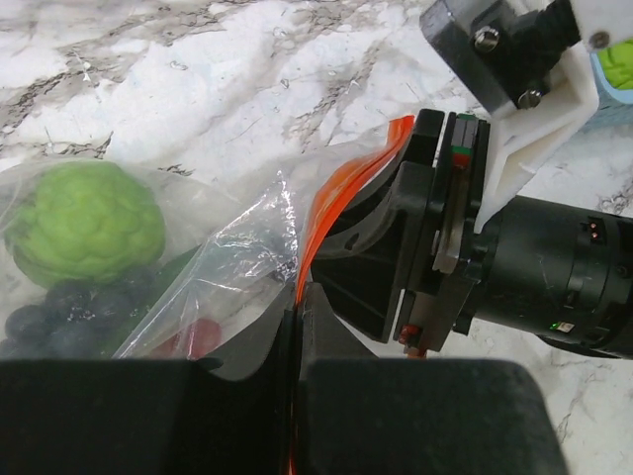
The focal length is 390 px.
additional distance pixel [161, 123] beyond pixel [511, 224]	0.125m
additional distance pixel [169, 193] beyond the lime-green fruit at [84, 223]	0.073m
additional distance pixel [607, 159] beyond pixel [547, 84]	0.270m
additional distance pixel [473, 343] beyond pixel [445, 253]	0.174m
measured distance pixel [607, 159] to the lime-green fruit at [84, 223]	0.438m
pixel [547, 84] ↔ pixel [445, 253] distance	0.053m
